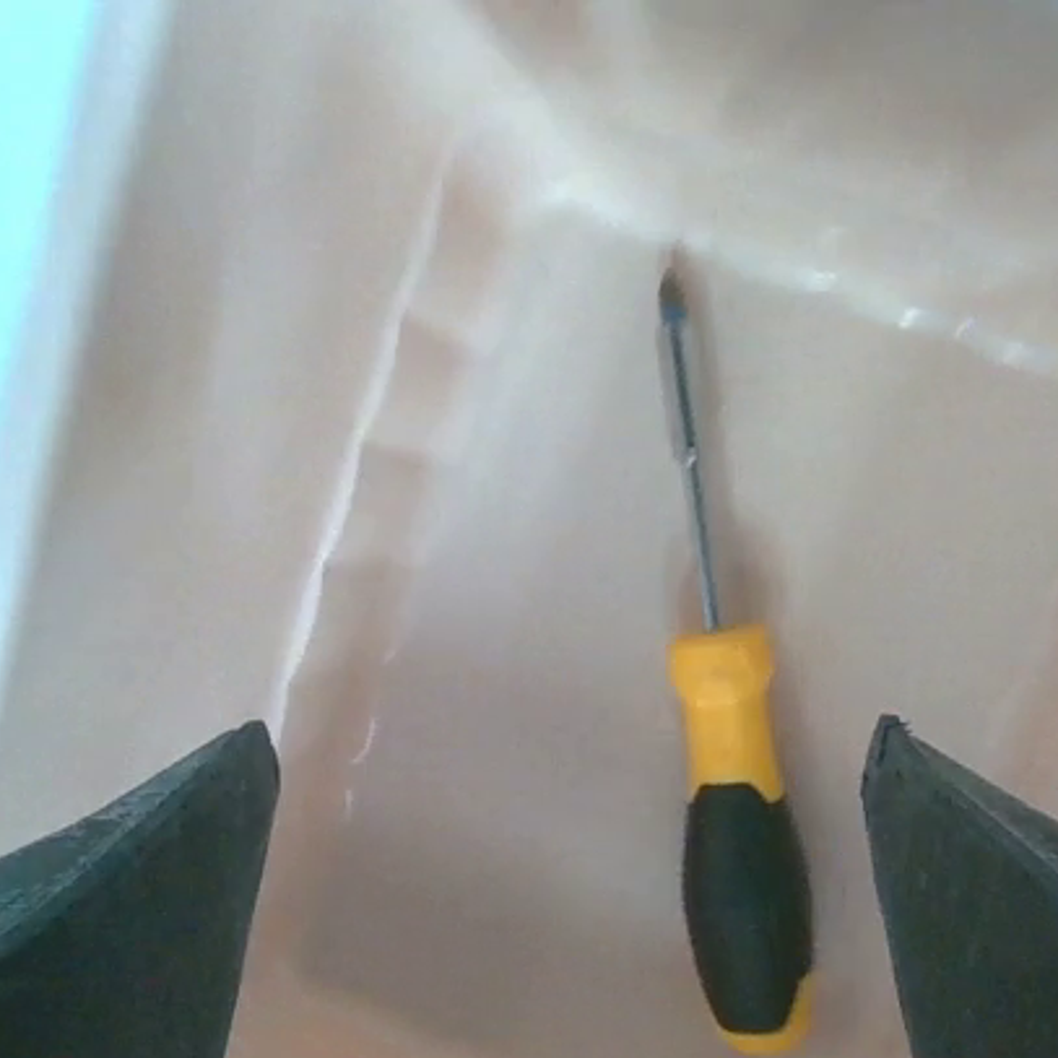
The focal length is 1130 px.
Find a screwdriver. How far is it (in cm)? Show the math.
Location: (723, 716)
Endpoints: (669, 666), (770, 649)
Span in pixels = sqrt((770 - 669)**2 + (666 - 649)**2) = 102 px
Physical span ~ 2.6 cm
Depth = focal length * physical span / span in pixels = 1130 * 2.6 / 102 = 28.8 cm
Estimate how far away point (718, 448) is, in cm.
28.7
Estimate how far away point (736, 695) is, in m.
0.28
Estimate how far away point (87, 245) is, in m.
0.30
